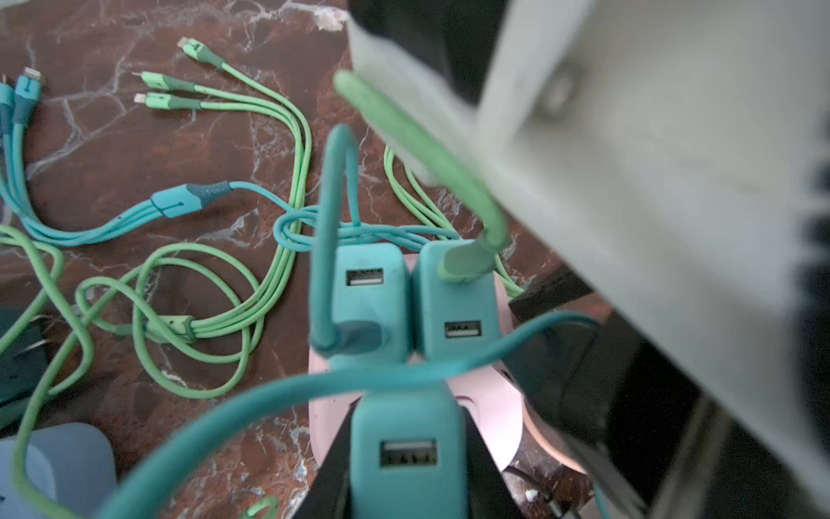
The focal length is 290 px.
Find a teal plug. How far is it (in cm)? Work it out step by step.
Location: (456, 309)
Endpoints: (415, 302), (495, 296)
Span in pixels = sqrt((495 - 415)**2 + (302 - 296)**2) = 80 px
True span ~ 2.6 cm
Distance = focal length * true span / span in pixels = 290 * 2.6 / 80 = 9.4 cm
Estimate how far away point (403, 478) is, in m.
0.062
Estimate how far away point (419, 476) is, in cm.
6.2
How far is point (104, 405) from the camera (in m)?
0.155
